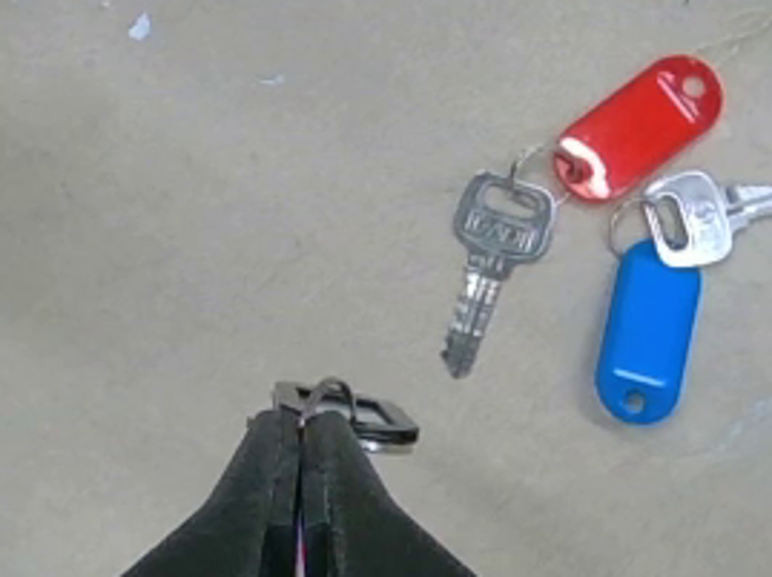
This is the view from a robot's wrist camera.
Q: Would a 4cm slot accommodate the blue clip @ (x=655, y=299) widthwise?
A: yes
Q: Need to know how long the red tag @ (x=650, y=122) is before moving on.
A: about 4.8cm
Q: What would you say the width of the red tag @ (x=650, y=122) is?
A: about 2.1cm
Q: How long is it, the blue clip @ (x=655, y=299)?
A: about 4.1cm
